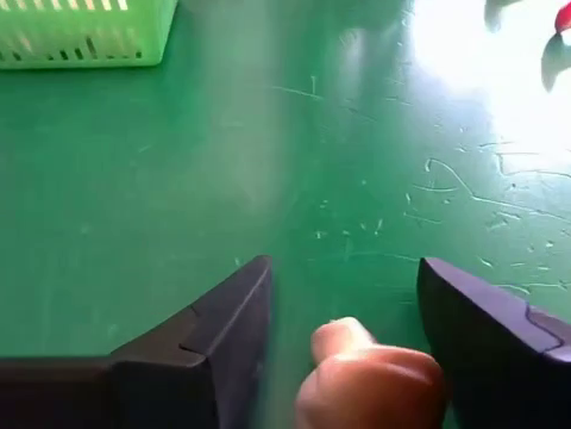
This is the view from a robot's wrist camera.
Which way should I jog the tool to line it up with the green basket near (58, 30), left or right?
Left, no doubt.
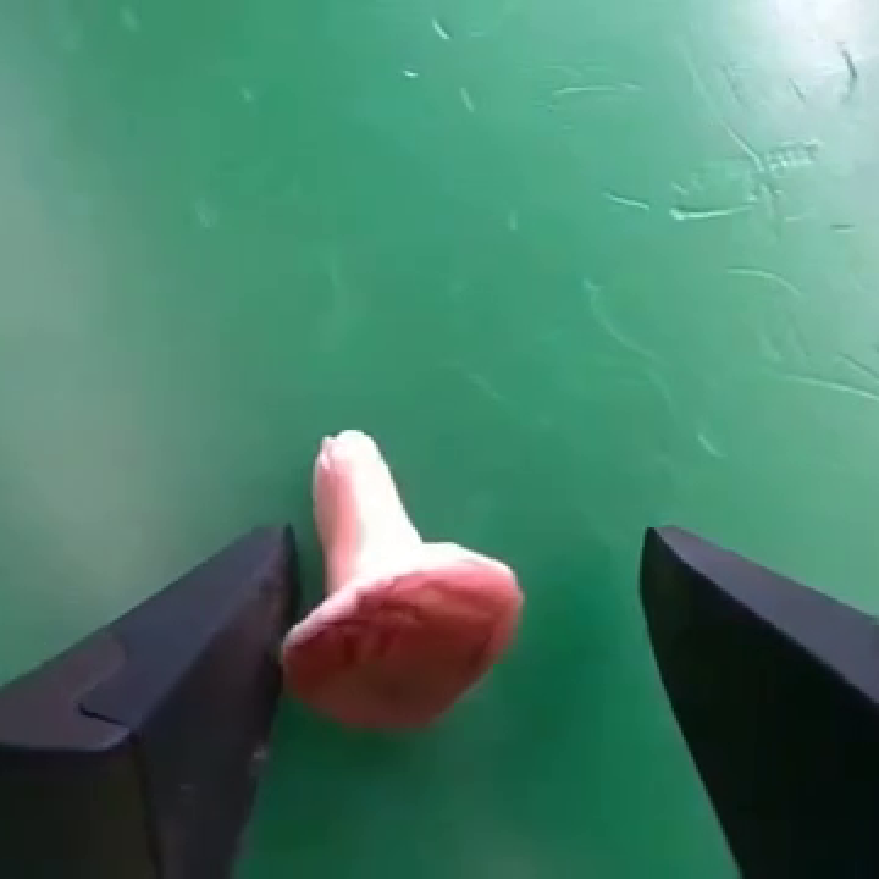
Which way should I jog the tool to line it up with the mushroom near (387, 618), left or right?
Left, no doubt.
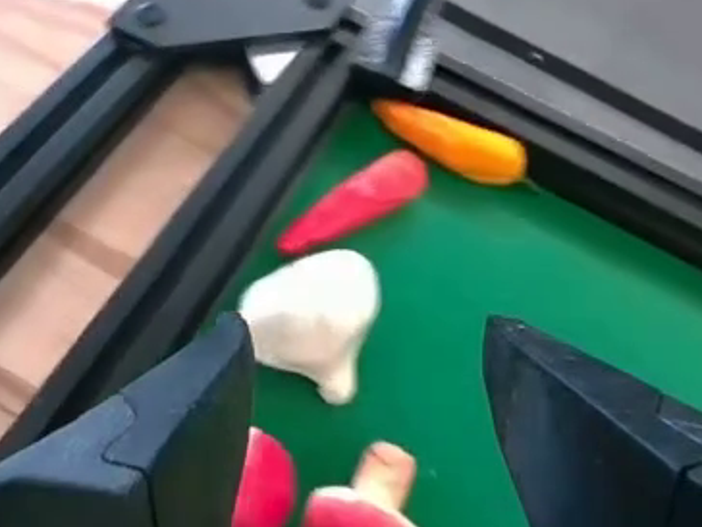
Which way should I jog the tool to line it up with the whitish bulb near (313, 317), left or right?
Left, no doubt.
